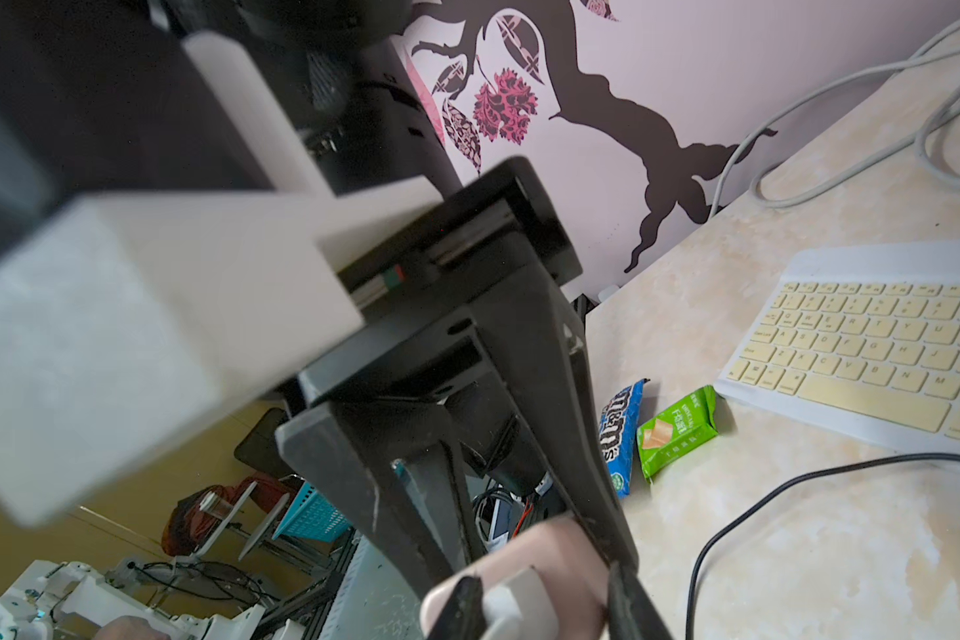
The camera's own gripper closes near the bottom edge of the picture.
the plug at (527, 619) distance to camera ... 8.9 cm.
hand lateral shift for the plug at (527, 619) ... Left 0.4 cm.
